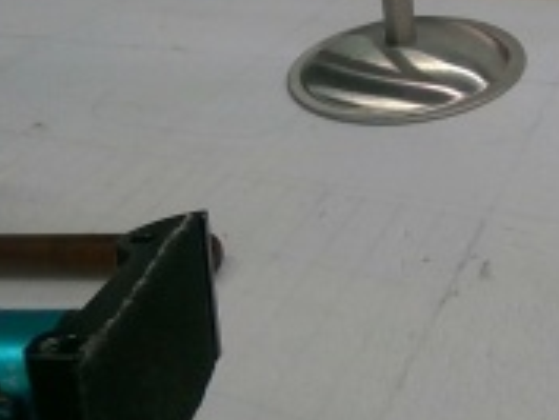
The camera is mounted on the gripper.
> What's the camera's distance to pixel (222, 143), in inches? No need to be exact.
15 inches or so.
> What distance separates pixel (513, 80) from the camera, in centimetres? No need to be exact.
It's 38 centimetres away.
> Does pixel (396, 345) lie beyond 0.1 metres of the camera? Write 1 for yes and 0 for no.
1
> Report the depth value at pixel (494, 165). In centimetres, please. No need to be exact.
It's about 32 centimetres away.
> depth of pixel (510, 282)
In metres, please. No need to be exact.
Estimated at 0.25 metres.
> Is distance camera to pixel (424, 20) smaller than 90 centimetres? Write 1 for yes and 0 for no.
1
